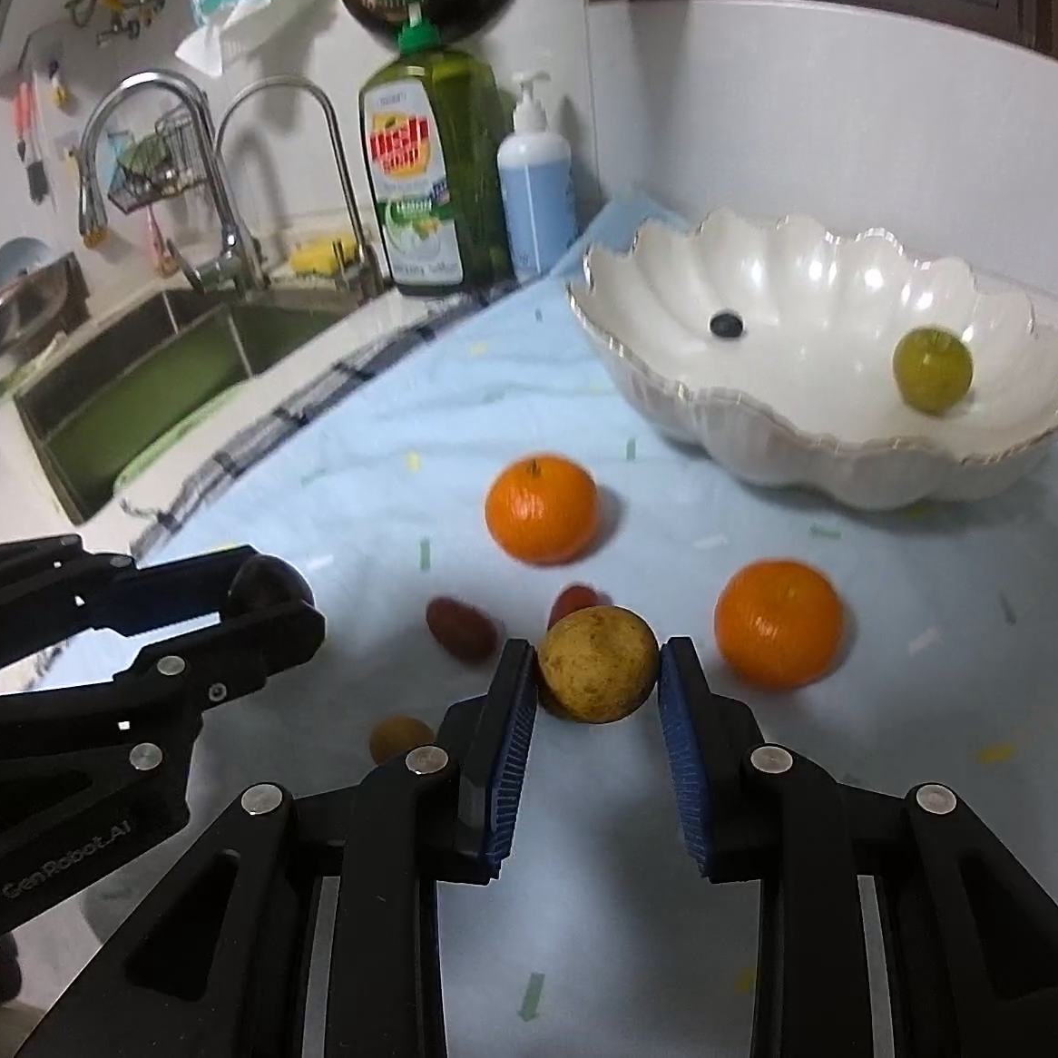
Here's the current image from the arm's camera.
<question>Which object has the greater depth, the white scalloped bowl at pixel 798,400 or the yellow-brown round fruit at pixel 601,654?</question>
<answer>the white scalloped bowl</answer>
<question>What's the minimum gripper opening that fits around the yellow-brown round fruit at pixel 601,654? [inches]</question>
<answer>1.0 in</answer>
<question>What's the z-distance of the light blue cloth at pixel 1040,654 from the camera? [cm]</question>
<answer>16.7 cm</answer>
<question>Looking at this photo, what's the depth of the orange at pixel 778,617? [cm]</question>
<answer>16.5 cm</answer>
